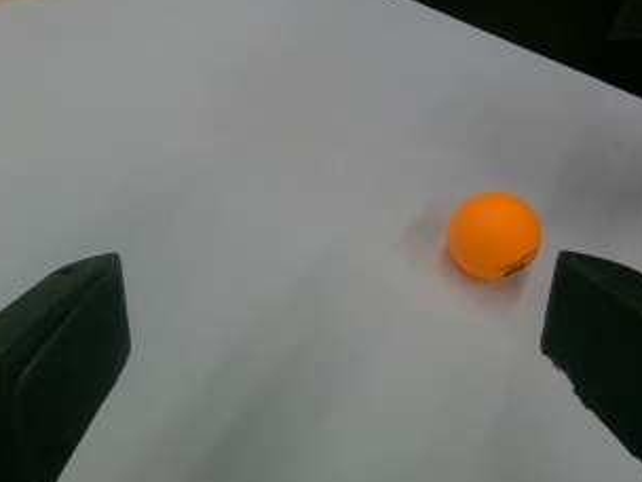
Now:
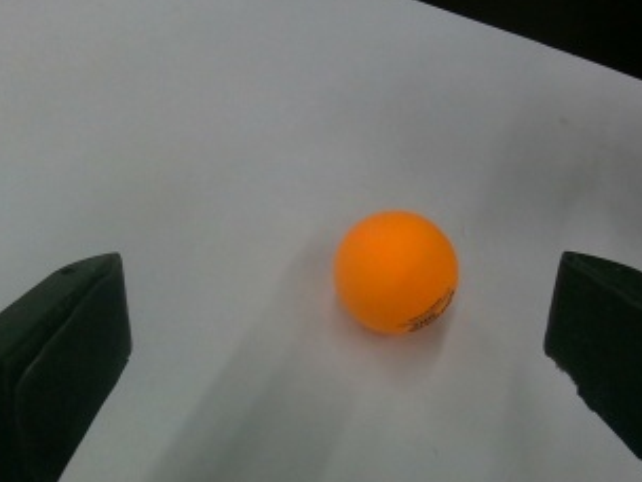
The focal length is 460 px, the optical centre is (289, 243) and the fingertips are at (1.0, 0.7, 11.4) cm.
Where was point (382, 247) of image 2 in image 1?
[489, 214]
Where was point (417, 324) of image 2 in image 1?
[509, 270]
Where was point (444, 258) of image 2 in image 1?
[531, 226]
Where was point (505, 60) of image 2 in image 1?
[571, 93]
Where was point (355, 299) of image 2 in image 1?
[461, 250]
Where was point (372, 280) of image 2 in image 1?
[480, 235]
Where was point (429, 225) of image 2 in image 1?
[522, 203]
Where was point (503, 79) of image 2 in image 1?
[569, 108]
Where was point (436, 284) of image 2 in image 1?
[524, 243]
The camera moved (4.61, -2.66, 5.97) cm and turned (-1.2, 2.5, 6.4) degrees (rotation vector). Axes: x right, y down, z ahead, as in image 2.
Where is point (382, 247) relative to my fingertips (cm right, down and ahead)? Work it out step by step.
Match in image 1: (489, 214)
Lens distortion: small
Without the rotation = (489, 214) rotated by (1.2, -2.5, -6.4) degrees = (461, 184)
Disparity in x = 461 - 382 = 79 px
Pixels from centre = 461 - 289 = 172 px
Depth = (focal length * move right - pixels from centre * move ahead) / disparity = (460 * 4.61 - 172 * 5.97) / 79 = (2120.6 - 1026.84) / 79 = 1093.76 / 79 = 13.8 cm
Right of the camera = (x - centre x) * depth / focal length = (382 - 289) * 13.8 / 460 = 2.8 cm
Down from the camera = (y - centre y) * depth / focal length = (247 - 243) * 13.8 / 460 = 0.1 cm
Offset = (right, down, depth) - fingertips = (2.8, 0.1, 13.8) - (1.0, 0.7, 11.4) = (1.8, -0.6, 2.4) cm
Is that point where the fingertips would close? no
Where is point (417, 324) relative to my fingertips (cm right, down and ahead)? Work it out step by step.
Match in image 1: (509, 270)
Lens distortion: small
Without the rotation = (509, 270) rotated by (1.2, -2.5, -6.4) degrees = (486, 237)
Disparity in y = 237 - 324 = -87 px
Pixels from centre = 237 - 243 = -6 px
Depth = (focal length * move down - pixels from centre * move ahead) / disparity = (460 * (-2.66) - (-6) * 5.97) / (-87) = (-1223.6 - (-35.82)) / (-87) = -1187.78 / (-87) = 13.7 cm
Right of the camera = (x - centre x) * depth / focal length = (417 - 289) * 13.7 / 460 = 3.8 cm
Down from the camera = (y - centre y) * depth / focal length = (324 - 243) * 13.7 / 460 = 2.4 cm
Offset = (right, down, depth) - fingertips = (3.8, 2.4, 13.7) - (1.0, 0.7, 11.4) = (2.8, 1.7, 2.3) cm
Is that point where the fingertips would close? no
